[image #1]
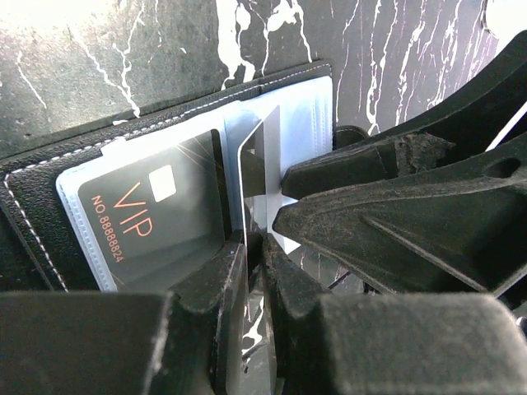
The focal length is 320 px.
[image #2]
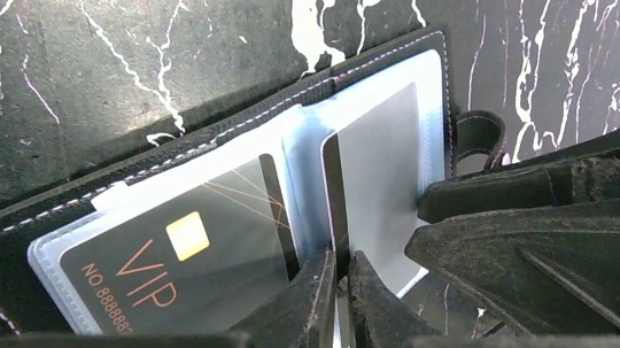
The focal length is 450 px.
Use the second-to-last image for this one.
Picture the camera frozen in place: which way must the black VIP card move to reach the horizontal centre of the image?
right
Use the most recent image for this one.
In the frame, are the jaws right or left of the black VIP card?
right
